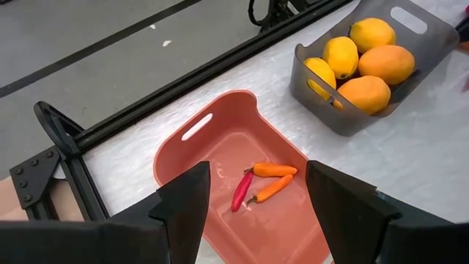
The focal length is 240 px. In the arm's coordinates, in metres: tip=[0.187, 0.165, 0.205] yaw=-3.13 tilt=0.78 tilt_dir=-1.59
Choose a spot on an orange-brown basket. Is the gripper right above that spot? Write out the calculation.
Orange-brown basket: pixel (220, 139)
Going straight down, the gripper lands at: (240, 219)
Error right in the image ≈ -0.028 m
Error up in the image ≈ 0.104 m
Image right, in the arm's axes = (cos(yaw), sin(yaw)) = (cos(-3.13), sin(-3.13)) = (-1.000, -0.012)
Image up, in the arm's axes = (-sin(yaw), cos(yaw)) = (0.012, -1.000)
Move = error right · image right + error up · image up = -0.028 · (-1.000, -0.012) + 0.104 · (0.012, -1.000) = (0.029, -0.104) m
Target = tip + move = (0.187, 0.165) + (0.029, -0.104) = (0.216, 0.061) m
Distance to move = √(0.029² + (-0.104)²) = 0.108 m
Lined up (within 0.02 m)? 0.108 ≥ 0.02, so no
